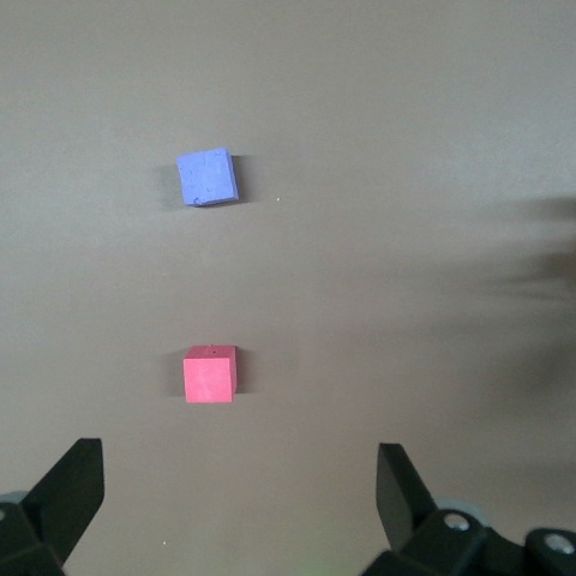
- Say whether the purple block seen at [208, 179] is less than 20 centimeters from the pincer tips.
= No
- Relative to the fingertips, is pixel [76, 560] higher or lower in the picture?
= Lower
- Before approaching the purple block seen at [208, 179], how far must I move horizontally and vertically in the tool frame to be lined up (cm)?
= left 6.5 / up 16.3
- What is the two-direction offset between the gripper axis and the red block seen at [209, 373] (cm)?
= left 6.8 / down 7.8
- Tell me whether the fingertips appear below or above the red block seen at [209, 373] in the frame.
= Below
